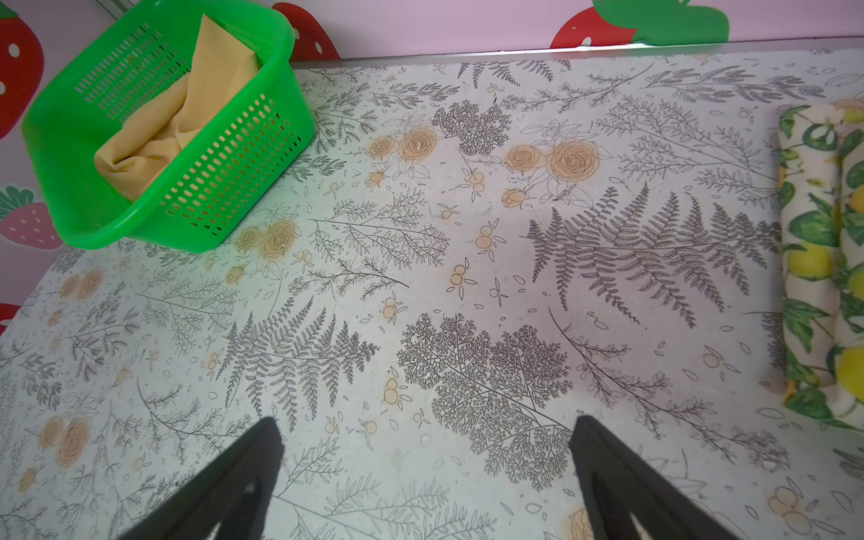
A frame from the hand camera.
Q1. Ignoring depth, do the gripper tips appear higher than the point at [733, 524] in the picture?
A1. Yes

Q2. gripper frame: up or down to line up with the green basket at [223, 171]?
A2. Up

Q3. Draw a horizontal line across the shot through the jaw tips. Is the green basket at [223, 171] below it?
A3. No

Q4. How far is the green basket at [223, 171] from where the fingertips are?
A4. Roughly 30.4 centimetres

